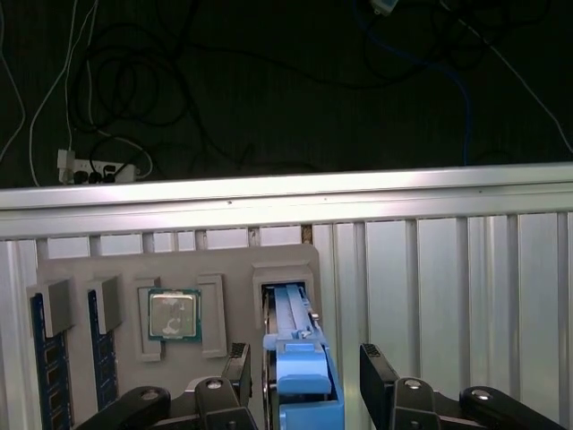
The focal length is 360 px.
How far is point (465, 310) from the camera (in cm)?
27.5
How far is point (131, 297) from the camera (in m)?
0.25
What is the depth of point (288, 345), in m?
0.12
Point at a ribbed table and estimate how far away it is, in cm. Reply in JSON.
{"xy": [448, 296], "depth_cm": 27.4}
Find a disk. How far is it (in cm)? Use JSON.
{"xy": [300, 327], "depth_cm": 15.4}
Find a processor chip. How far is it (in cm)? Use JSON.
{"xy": [172, 313], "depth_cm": 24.7}
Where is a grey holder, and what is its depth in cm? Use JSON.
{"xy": [108, 306], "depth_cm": 24.1}
